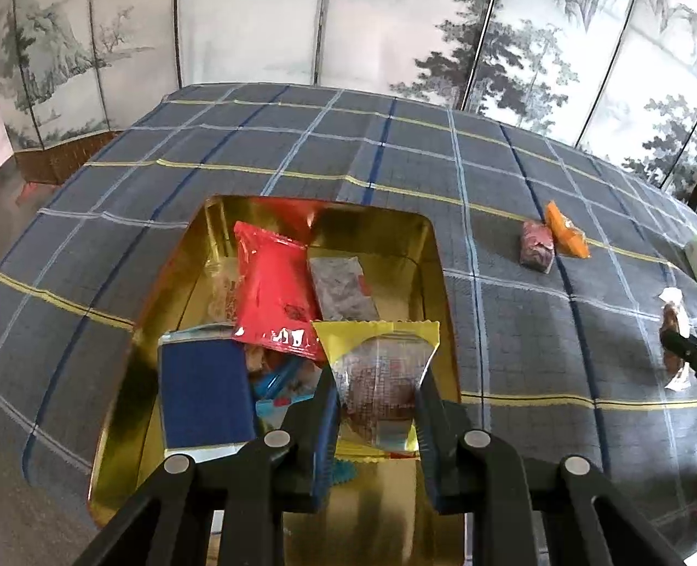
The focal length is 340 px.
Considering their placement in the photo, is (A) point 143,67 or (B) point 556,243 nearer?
(B) point 556,243

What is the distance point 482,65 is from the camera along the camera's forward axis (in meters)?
0.824

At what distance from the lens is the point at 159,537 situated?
0.136ft

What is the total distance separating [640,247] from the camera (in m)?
0.348

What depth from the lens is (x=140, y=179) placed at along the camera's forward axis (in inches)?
13.49

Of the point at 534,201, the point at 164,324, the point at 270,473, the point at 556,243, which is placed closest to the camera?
the point at 270,473

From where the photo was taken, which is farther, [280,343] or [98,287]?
[98,287]

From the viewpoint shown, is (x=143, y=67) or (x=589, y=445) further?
(x=143, y=67)

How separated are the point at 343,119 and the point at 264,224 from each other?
11.76 inches

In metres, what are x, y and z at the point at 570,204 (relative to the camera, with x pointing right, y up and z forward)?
(0.304, 0.111, 0.386)

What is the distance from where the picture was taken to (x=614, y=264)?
1.026 ft

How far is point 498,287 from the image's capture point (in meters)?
0.271

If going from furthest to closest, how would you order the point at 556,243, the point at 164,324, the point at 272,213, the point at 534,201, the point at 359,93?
the point at 359,93, the point at 534,201, the point at 556,243, the point at 272,213, the point at 164,324

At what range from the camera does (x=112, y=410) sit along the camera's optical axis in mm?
135

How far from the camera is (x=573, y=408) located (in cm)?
19.6

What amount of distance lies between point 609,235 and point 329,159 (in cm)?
38.3

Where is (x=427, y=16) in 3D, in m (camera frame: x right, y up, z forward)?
(0.211, 0.791, 0.745)

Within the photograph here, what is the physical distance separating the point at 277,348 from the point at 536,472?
0.484ft

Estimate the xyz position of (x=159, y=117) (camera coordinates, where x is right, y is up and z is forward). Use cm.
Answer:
(-33.4, 28.4, 46.7)

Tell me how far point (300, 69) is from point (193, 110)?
63.2cm

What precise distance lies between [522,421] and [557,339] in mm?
87

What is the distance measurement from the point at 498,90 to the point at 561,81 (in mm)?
239

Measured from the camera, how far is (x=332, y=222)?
25.7 cm
